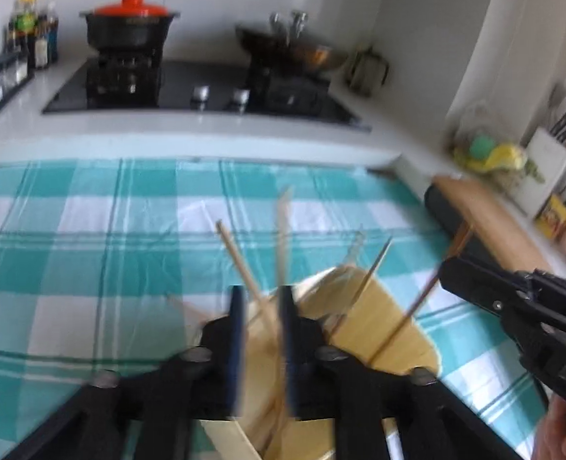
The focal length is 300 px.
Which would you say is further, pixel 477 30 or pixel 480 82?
pixel 480 82

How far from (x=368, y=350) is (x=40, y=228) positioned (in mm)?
422

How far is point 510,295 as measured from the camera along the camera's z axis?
0.362 ft

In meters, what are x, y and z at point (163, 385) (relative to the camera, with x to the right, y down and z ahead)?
(-0.030, 0.041, 0.067)

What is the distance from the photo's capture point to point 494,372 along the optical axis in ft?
1.142

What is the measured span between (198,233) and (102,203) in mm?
154

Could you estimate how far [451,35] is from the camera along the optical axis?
67.0cm

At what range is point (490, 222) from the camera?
1.701 feet

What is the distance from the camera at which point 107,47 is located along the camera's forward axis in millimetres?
508

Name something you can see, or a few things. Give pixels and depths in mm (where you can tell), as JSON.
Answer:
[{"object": "red-lidded pot", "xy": [131, 21], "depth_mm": 472}, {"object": "cutting board", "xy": [496, 217], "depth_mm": 550}, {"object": "blurred thin handle", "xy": [283, 237]}, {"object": "hob", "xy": [202, 89], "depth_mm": 557}, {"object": "teal checked tablecloth", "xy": [64, 247], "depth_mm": 312}, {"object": "wok", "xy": [295, 45], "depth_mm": 586}]

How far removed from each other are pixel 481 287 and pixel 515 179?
84.9 cm

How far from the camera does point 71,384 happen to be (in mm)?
208

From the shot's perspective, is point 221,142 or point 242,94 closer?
point 221,142

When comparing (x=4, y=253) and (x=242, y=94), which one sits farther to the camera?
(x=242, y=94)

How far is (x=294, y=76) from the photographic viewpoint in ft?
2.254

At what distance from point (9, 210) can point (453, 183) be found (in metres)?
0.841

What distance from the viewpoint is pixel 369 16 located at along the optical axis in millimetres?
933

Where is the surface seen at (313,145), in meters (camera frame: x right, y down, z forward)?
(0.063, -0.166, 0.583)
